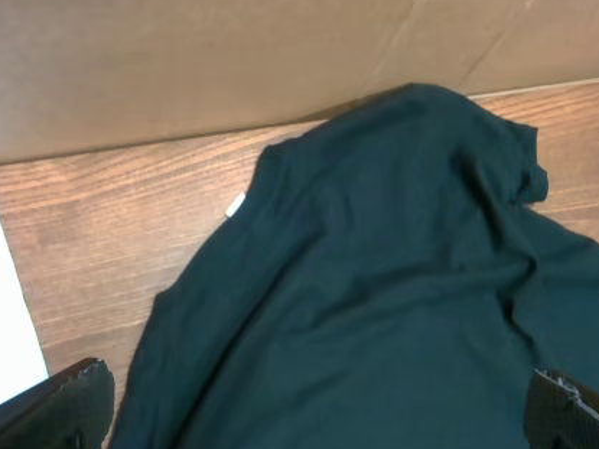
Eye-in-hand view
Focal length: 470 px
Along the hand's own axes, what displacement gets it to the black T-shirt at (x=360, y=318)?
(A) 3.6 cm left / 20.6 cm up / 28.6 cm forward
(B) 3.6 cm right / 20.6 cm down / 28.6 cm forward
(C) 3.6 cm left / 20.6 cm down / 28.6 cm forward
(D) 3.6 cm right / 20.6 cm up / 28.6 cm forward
B
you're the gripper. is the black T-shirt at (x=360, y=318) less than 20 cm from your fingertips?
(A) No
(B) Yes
A
